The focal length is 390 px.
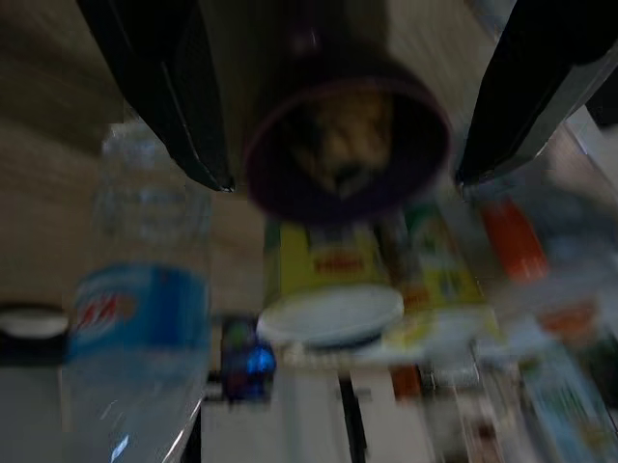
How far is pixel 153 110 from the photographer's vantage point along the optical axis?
0.072 m

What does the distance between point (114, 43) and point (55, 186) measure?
20.5 centimetres

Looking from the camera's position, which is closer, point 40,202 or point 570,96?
point 570,96

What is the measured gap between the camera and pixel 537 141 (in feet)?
0.271

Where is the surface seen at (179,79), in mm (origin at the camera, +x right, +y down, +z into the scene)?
(-22, -25, 67)

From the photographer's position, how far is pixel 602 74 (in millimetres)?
67

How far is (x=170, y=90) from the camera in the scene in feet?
0.220

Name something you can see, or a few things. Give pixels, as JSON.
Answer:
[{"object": "mug", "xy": [346, 146]}]

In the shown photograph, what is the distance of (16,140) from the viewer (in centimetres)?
20.1

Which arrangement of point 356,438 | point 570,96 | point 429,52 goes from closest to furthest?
point 570,96, point 429,52, point 356,438

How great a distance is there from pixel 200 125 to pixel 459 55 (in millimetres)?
164

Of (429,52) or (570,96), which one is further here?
(429,52)

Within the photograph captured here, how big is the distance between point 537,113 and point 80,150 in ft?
0.705

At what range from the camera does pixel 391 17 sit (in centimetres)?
17.1

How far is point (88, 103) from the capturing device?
0.621ft

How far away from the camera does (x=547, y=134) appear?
82mm

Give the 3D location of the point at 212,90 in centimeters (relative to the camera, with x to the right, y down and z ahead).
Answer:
(-2.1, -3.0, 8.5)
